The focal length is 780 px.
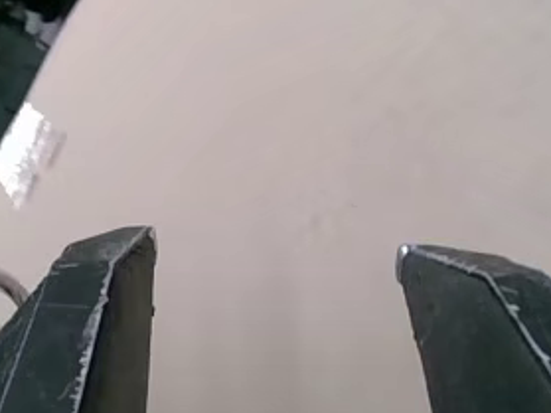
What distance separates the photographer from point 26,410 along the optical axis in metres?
0.062

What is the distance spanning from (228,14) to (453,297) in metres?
0.341

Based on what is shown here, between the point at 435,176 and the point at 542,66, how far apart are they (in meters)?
0.045

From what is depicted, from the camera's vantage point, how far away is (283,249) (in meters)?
0.286

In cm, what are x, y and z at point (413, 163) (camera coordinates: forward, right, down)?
(26.0, 4.5, -1.4)

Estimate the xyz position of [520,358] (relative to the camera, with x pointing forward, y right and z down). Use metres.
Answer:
(0.073, 0.022, 0.014)

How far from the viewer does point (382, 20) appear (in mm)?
309

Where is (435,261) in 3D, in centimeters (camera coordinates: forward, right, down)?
(9.6, 1.9, 0.7)

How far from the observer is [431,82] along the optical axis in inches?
10.73

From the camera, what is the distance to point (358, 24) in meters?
0.319

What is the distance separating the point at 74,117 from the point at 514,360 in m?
0.461

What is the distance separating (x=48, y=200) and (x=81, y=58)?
0.399 feet

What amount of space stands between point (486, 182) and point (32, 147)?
0.379 m

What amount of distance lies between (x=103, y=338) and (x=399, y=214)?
0.628ft

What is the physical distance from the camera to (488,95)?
251mm

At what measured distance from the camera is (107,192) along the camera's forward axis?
417 mm

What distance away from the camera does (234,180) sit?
1.085 ft

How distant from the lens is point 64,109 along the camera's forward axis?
0.523 m
